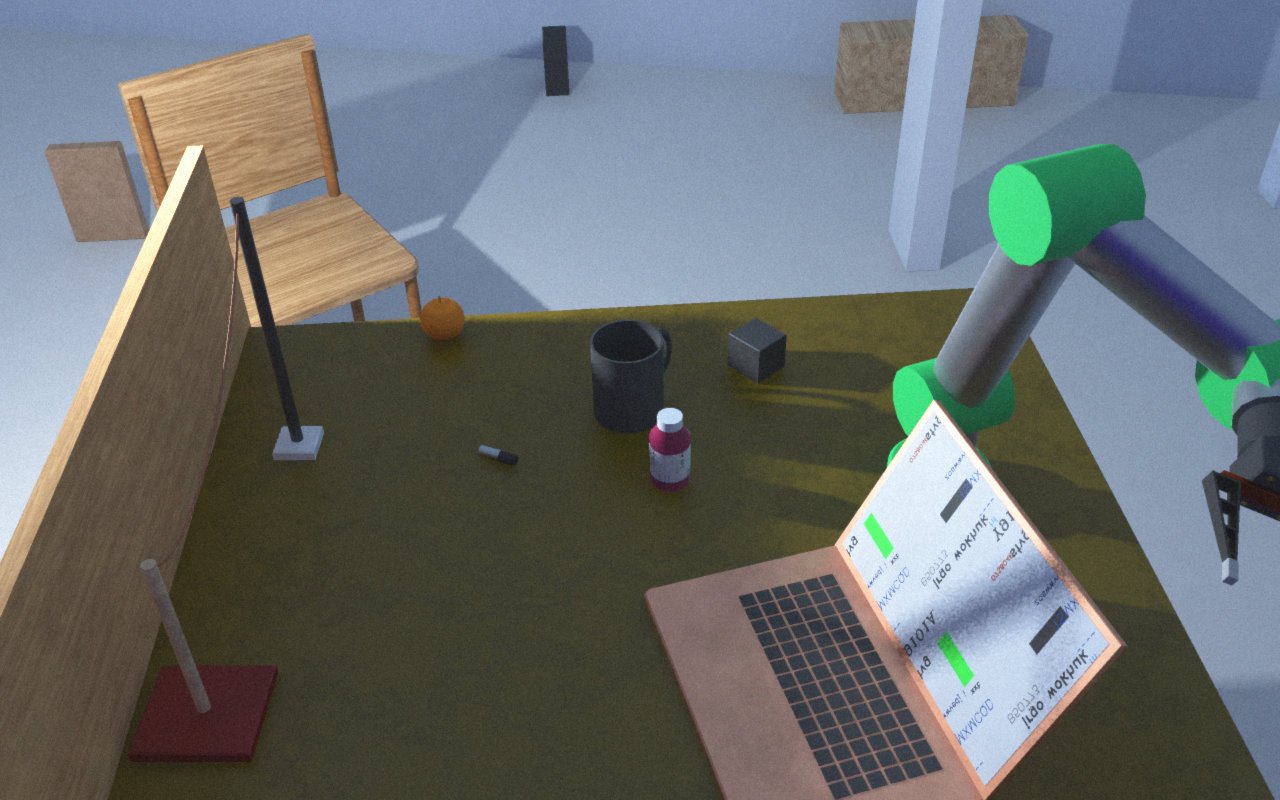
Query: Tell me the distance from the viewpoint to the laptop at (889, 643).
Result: 1.30 m
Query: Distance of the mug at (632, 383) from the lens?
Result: 1.54 m
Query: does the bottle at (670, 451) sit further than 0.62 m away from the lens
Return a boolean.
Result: true
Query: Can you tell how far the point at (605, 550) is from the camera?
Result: 1.43 m
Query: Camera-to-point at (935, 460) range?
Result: 1.29 m
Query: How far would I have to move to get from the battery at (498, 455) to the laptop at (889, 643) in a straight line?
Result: 0.53 m
